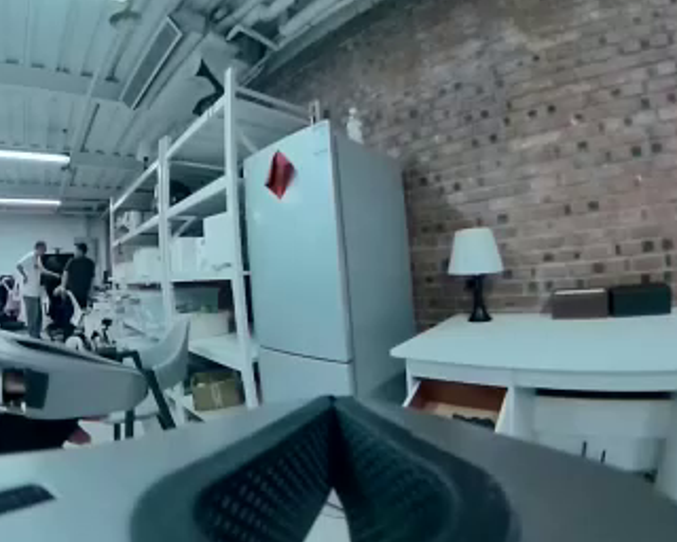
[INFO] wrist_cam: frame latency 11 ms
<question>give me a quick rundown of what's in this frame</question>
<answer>A workshop-like room with a tall fridge beside metal shelving, a table with a lamp against a brick wall, people in the background at left, and dark gripper parts in the foreground.</answer>
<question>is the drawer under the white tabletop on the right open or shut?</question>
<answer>Pulled open</answer>
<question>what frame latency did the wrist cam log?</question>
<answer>It logged 11 ms.</answer>
<question>Estimate the distance between the camera and the spot at column 254, row 164. Use m.</question>
<answer>1.32 m.</answer>
<question>Does the point at column 623, row 341 appear deeper in the image than the spot at column 403, row 401? True or false?</question>
<answer>False.</answer>
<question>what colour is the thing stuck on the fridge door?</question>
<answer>It's red.</answer>
